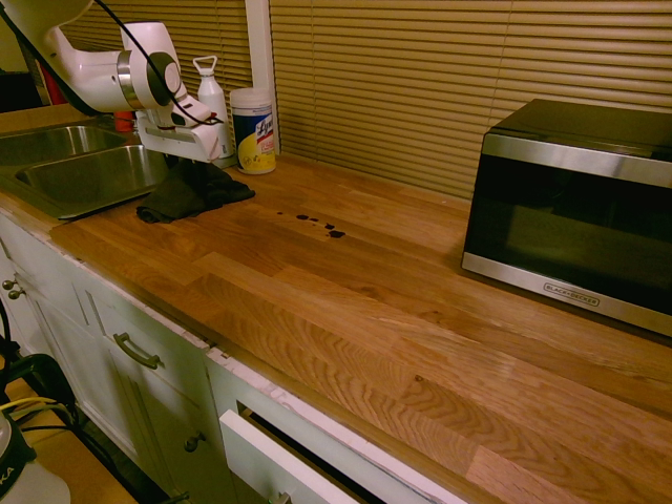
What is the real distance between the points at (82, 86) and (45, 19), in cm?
16.6
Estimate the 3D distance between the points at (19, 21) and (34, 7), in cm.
5.8
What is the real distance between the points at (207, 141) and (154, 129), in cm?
14.2
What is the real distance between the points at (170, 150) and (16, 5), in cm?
39.0
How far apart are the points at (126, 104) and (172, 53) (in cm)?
14.3
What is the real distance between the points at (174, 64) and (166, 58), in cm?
2.8
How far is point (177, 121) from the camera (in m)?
0.790
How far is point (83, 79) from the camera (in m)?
0.664
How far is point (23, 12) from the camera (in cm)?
50.2
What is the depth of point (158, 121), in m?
0.804
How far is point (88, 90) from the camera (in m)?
0.672
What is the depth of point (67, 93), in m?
0.670
